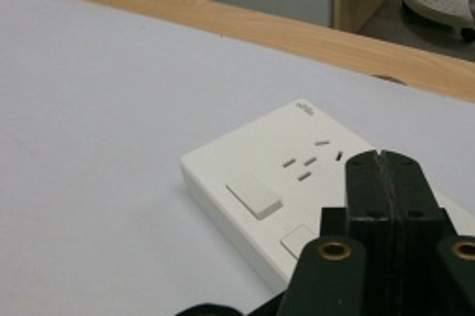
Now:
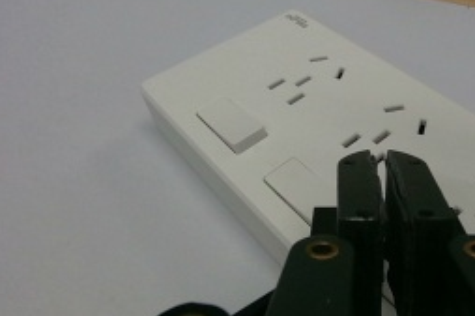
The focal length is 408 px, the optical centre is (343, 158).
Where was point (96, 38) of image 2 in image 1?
[133, 110]
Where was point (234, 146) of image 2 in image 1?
[257, 214]
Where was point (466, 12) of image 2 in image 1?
[441, 100]
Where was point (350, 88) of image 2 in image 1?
hidden
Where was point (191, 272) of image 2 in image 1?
hidden
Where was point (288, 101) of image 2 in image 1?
[299, 178]
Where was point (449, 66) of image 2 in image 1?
[426, 147]
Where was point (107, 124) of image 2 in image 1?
[145, 187]
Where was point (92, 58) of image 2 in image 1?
[130, 128]
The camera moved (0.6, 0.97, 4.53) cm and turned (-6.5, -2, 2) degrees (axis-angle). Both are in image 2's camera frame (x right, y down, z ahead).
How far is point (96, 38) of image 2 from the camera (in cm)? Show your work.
In image 1: (133, 110)
Lens distortion: small
Without the rotation = (133, 110) rotated by (6.5, 2, -2) degrees = (145, 71)
Disparity in x = 145 - 96 = 49 px
Pixels from centre = 145 - 343 = -198 px
Depth = (focal length * move right - pixels from centre * move ahead) / disparity = (408 * 0.6 - (-198) * 4.53) / 49 = (244.8 - (-896.94)) / 49 = 1141.74 / 49 = 23.3 cm
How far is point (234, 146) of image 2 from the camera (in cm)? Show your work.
In image 1: (257, 214)
Lens distortion: small
Without the rotation = (257, 214) rotated by (6.5, 2, -2) degrees = (274, 170)
Disparity in x = 274 - 234 = 40 px
Pixels from centre = 274 - 343 = -69 px
Depth = (focal length * move right - pixels from centre * move ahead) / disparity = (408 * 0.6 - (-69) * 4.53) / 40 = (244.8 - (-312.57)) / 40 = 557.37 / 40 = 13.9 cm
